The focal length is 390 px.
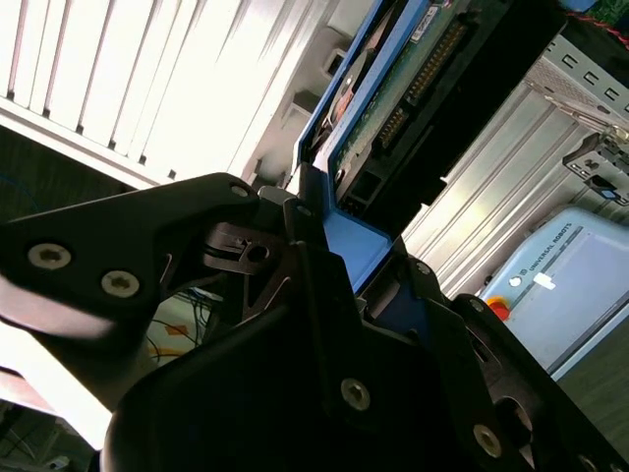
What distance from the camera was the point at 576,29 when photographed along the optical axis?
0.892 ft

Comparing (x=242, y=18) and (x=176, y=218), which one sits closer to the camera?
(x=176, y=218)

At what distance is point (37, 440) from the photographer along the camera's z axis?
2.058m

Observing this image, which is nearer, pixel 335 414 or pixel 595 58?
pixel 335 414

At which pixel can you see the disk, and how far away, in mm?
[393, 88], 128 mm

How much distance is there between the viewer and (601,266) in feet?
1.759

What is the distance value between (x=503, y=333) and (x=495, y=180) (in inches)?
17.21

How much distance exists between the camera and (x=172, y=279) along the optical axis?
0.097 metres

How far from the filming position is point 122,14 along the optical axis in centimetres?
40.7

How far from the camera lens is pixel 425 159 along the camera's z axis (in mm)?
121

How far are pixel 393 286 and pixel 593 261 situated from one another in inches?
21.30

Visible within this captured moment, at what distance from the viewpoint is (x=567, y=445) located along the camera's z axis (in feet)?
0.277

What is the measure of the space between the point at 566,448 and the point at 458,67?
9.7 cm

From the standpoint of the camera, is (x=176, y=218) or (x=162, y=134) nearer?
(x=176, y=218)

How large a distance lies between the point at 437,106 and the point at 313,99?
13.71 inches

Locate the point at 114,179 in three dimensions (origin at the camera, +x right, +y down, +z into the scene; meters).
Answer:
(-0.717, -0.195, 1.393)

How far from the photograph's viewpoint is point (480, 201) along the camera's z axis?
0.515 meters

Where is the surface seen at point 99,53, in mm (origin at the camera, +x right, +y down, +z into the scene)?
(-237, -200, 428)
